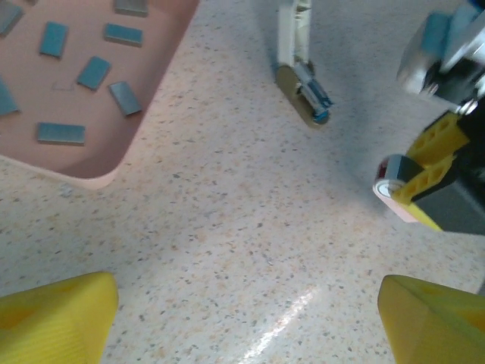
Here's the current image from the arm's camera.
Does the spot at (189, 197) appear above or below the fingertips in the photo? above
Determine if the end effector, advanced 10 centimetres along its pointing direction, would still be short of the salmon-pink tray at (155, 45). yes
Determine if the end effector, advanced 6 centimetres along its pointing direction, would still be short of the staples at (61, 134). yes
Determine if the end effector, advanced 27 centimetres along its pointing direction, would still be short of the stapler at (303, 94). no
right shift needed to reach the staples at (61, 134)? no
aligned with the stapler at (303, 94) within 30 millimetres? no
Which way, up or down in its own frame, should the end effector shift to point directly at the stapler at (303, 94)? up
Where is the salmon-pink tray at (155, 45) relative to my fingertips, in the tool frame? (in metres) left by 0.076 metres, up by 0.063 metres, forward by 0.195 metres
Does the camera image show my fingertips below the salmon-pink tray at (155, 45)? yes
